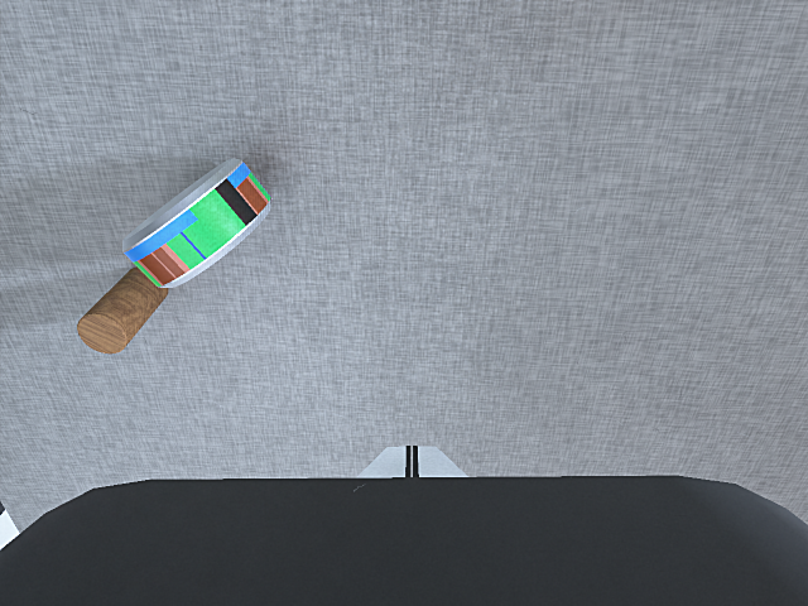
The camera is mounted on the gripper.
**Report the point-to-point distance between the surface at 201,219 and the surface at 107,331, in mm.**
roughly 116 millimeters

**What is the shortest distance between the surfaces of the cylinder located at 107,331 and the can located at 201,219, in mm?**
roughly 37 millimeters

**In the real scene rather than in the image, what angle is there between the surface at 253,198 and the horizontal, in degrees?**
roughly 80°

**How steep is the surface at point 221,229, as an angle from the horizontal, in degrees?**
roughly 41°

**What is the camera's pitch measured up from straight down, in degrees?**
roughly 32°

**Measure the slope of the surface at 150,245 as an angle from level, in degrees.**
roughly 7°

